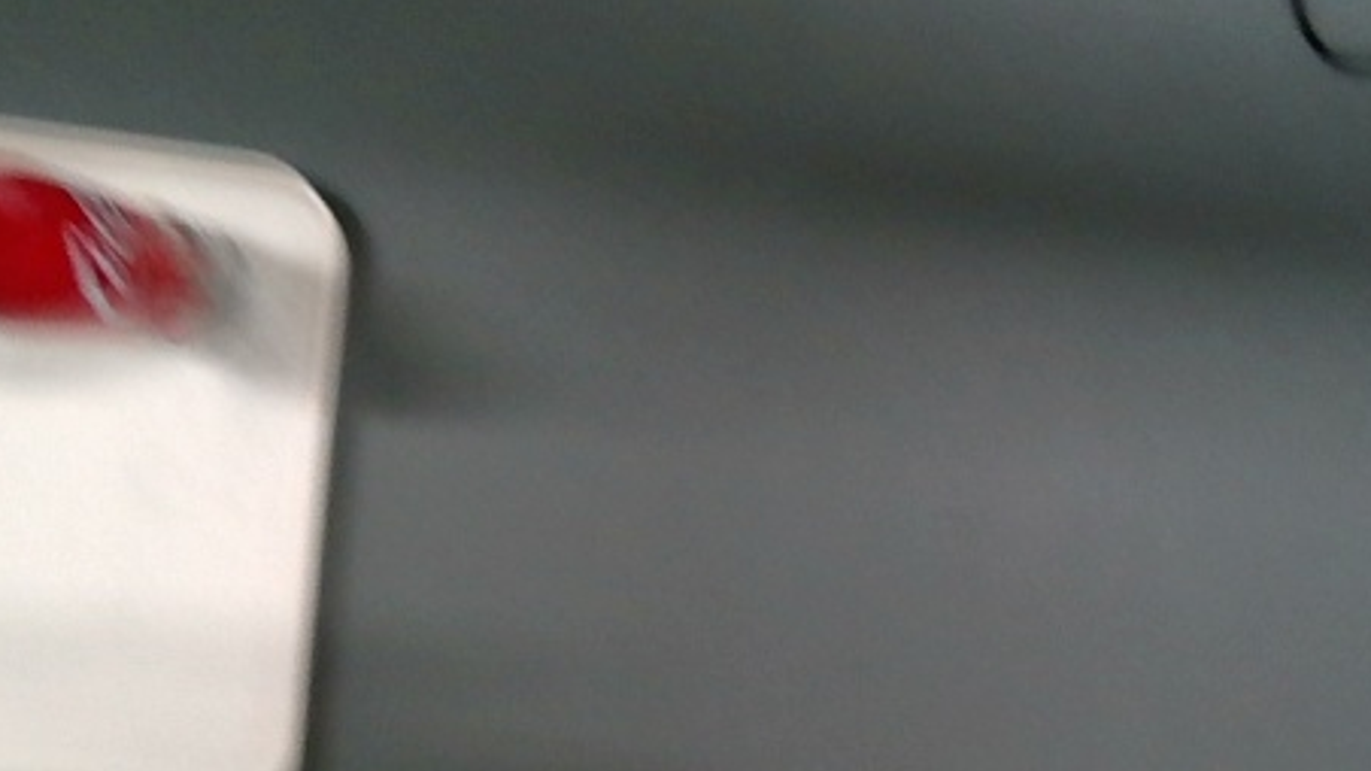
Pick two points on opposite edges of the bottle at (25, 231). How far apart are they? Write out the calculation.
Actual size ≈ 4.6 cm
Edge pixels: (17, 321), (31, 170)
Apparent size = √((31 - 17)² + (321 - 170)²) = 152 px
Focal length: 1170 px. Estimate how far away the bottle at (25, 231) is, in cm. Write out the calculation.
Depth = focal length × actual size / apparent size = 1170 × 4.6 / 152 = 35.4 cm
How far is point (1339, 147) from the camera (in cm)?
48.8
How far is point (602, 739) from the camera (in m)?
0.49
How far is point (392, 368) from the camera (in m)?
0.47
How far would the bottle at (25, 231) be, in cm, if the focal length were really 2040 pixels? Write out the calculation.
Depth = focal length × actual size / apparent size = 2040 × 4.6 / 152 = 61.7 cm
